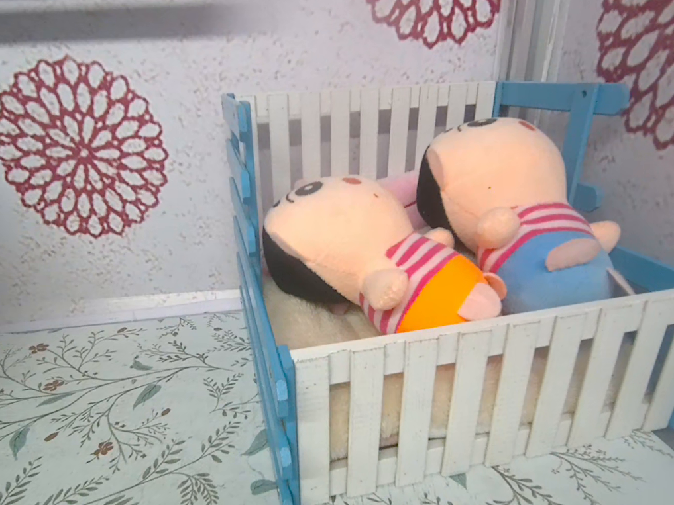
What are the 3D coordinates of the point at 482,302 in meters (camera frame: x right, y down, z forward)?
(0.090, 0.030, 0.286)

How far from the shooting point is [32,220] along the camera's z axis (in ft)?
1.524

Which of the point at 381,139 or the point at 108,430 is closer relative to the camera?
the point at 108,430

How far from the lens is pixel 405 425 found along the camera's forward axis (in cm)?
26.1

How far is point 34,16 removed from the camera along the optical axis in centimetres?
41.8

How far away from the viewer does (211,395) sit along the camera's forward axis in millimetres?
357

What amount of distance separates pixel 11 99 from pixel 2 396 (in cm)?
27.1

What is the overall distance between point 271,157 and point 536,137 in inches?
9.69

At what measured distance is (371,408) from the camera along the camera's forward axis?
0.817 feet

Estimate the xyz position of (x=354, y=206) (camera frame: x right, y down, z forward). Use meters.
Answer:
(0.010, -0.028, 0.316)

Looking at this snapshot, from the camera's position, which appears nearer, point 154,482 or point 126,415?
point 154,482

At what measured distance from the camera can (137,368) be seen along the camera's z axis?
392 millimetres

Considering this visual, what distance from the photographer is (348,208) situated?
31.6cm

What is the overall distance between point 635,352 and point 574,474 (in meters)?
0.083

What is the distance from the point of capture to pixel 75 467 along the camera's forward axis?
0.930 feet

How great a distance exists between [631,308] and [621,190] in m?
0.158

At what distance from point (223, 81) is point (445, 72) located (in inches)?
9.49

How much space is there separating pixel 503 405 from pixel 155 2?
44.9 centimetres

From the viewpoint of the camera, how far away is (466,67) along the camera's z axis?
20.60 inches

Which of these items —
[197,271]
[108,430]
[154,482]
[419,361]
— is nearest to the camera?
[419,361]

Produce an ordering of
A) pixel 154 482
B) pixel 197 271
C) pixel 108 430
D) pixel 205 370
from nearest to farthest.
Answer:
1. pixel 154 482
2. pixel 108 430
3. pixel 205 370
4. pixel 197 271

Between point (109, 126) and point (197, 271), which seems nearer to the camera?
point (109, 126)

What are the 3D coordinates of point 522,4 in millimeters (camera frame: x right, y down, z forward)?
(181, -226, 487)
